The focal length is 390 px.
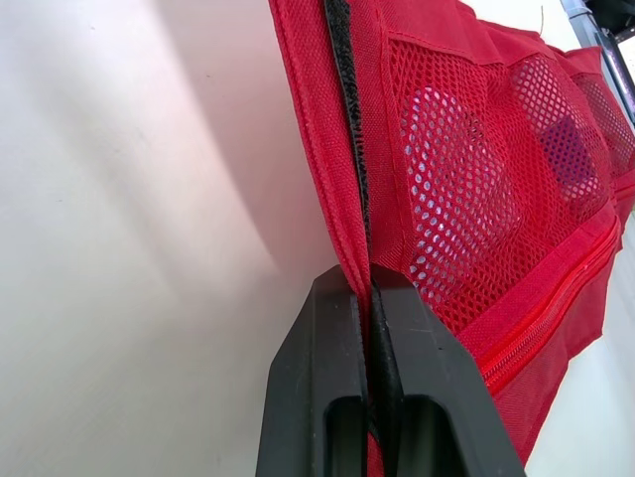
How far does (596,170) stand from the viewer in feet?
0.628

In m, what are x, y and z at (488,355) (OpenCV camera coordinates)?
(0.051, 0.036, 0.121)

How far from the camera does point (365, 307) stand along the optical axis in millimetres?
76

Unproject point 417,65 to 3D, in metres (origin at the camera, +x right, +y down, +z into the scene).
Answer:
(0.030, -0.054, 0.122)

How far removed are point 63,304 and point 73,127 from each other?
37 mm

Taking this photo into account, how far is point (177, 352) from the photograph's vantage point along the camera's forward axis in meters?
0.084

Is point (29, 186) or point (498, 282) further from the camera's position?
point (498, 282)

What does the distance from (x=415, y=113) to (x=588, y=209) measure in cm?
12.5

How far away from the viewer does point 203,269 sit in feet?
0.303

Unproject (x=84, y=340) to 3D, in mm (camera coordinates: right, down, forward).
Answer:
(-45, 20, 75)

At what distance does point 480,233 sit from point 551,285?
4.5cm

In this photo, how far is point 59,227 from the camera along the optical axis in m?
0.077

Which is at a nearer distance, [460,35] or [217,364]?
[217,364]

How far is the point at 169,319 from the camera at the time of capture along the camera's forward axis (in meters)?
0.085

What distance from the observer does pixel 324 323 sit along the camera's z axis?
0.221ft

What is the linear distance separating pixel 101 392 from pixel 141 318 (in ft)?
0.050

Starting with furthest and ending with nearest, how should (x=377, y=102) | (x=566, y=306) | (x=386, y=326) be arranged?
(x=566, y=306) → (x=377, y=102) → (x=386, y=326)

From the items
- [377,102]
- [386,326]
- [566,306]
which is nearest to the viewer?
[386,326]

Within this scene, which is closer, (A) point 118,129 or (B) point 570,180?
(A) point 118,129

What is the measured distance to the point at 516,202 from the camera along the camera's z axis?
0.150m

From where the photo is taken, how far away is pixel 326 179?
2.98 inches

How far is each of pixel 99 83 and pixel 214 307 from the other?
5.7cm

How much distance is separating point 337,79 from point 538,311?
10.7 cm
